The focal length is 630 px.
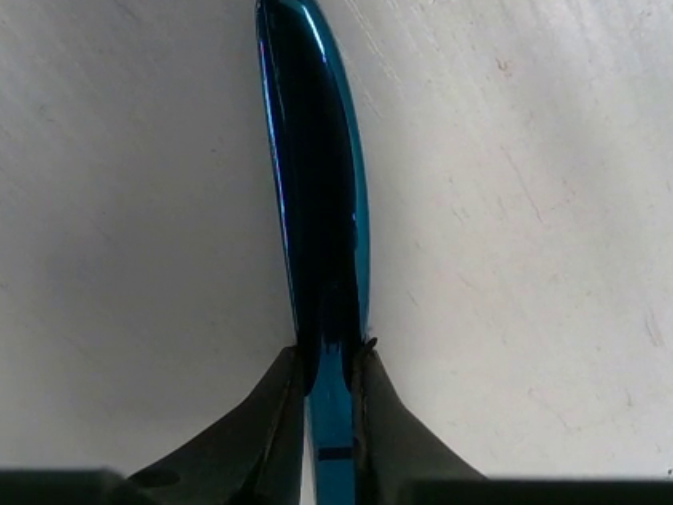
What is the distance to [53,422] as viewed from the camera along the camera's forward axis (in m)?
0.160

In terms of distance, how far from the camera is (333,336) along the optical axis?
135 millimetres

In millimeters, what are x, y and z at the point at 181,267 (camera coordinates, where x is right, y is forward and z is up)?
(-33, 134, -3)

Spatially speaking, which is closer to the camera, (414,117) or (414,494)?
(414,494)

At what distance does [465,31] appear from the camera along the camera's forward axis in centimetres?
10.7

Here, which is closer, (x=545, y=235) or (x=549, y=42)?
(x=549, y=42)

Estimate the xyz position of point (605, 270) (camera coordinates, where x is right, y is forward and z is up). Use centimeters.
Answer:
(5.9, 13.5, -0.4)

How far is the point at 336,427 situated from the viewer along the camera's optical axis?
14.8 cm

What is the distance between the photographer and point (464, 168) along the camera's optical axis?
0.121m

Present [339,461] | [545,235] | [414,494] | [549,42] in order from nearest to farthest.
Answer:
1. [414,494]
2. [549,42]
3. [545,235]
4. [339,461]

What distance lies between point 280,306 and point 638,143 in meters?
0.080

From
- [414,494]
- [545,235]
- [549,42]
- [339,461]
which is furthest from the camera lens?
[339,461]

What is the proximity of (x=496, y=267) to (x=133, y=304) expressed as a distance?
0.262 feet

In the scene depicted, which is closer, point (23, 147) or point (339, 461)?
point (23, 147)

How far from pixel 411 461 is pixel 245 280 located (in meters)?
0.067

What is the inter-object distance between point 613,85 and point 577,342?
0.063m

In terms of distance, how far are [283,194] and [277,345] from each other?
4.3 centimetres

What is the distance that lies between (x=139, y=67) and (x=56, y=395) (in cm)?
8.8

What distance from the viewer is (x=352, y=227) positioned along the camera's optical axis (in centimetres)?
12.2

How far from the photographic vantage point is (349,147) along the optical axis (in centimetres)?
11.5

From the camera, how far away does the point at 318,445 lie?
15.0 cm

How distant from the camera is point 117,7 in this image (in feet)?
0.344

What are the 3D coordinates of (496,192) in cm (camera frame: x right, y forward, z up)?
(3.2, 12.4, 1.2)
